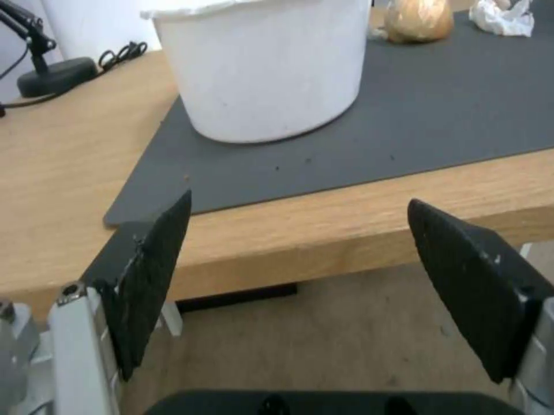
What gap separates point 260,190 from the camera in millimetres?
201

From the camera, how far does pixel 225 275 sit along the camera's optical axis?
16.9 cm

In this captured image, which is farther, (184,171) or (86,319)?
(184,171)

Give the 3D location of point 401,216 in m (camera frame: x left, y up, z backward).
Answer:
(-0.074, -0.003, -0.165)

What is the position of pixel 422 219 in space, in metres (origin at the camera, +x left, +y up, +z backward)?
(-0.057, -0.003, -0.109)

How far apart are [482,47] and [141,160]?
41.2cm

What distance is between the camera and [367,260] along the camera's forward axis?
0.166 metres

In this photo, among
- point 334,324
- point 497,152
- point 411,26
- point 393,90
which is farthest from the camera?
point 334,324

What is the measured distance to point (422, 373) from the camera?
85.3cm

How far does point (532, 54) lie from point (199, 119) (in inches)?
14.03

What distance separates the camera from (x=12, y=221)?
0.226 metres

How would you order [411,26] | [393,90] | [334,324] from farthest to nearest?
[334,324] → [411,26] → [393,90]

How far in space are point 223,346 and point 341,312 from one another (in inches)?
17.25

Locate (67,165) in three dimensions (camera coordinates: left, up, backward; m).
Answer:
(0.215, 0.033, -0.286)

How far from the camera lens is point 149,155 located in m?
0.267

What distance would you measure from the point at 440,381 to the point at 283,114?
2.935ft

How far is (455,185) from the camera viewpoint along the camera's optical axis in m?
0.176

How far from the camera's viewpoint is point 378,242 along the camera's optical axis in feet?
0.529

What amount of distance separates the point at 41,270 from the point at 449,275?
22.7cm

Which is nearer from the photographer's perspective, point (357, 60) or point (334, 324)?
point (357, 60)

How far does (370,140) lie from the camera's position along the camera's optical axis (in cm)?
22.6

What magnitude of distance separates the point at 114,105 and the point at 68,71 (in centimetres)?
22.8

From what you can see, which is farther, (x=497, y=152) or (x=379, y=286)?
(x=379, y=286)
